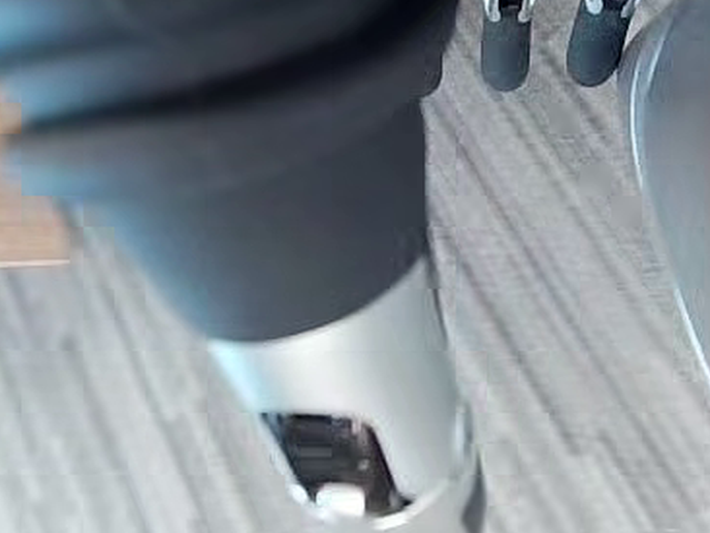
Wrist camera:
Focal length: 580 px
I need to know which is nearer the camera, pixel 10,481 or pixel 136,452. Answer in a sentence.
It looks like pixel 136,452 is nearer.
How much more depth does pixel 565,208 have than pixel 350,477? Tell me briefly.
48.8 cm farther.
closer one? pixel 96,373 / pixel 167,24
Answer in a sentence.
Pixel 167,24 is closer to the camera.
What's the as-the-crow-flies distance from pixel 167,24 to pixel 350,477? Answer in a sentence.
It's about 5.8 cm.
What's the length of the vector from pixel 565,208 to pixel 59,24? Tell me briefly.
Just about 57.3 cm.
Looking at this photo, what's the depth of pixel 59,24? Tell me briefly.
Somewhere near 4.4 cm.
